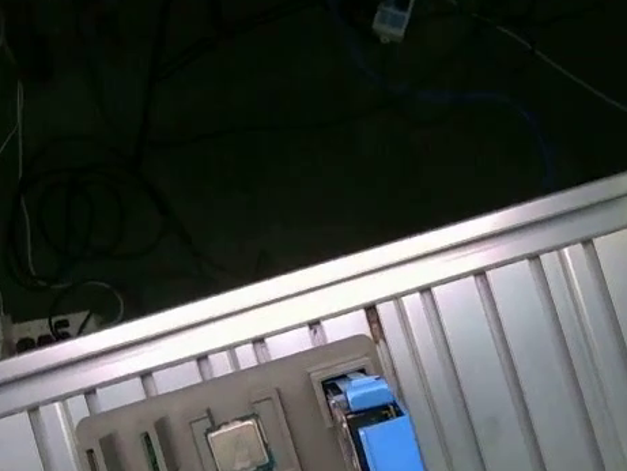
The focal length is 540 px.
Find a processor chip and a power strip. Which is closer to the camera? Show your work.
Processor chip: pixel (238, 449), depth ≈ 34.5 cm
Power strip: pixel (12, 338), depth ≈ 117.5 cm
Comparison: 34.5 < 117.5
Closer: processor chip
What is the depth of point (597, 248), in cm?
37.5
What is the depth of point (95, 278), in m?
1.206
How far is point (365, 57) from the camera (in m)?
1.229
